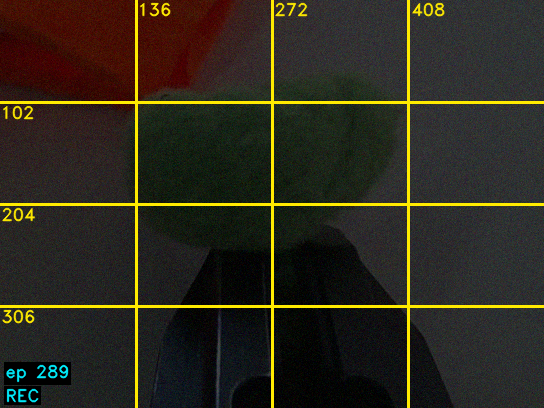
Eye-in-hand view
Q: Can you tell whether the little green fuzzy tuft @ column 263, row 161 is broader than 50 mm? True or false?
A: false
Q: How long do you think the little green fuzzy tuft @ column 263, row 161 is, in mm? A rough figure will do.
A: 42
